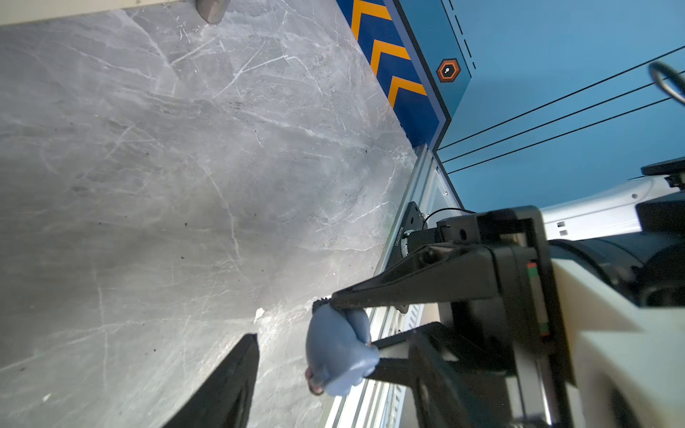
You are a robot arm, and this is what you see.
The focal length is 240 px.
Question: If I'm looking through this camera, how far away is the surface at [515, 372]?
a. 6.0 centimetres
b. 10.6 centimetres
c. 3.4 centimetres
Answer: b

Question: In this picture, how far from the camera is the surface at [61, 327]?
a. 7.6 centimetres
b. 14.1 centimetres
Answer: b

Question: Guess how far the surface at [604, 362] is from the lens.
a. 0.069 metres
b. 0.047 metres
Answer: a

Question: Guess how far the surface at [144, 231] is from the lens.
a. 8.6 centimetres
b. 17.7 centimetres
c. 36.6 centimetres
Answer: b

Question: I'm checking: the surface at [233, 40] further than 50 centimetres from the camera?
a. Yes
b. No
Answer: b

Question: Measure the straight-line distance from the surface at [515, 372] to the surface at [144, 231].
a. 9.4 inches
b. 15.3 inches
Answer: a

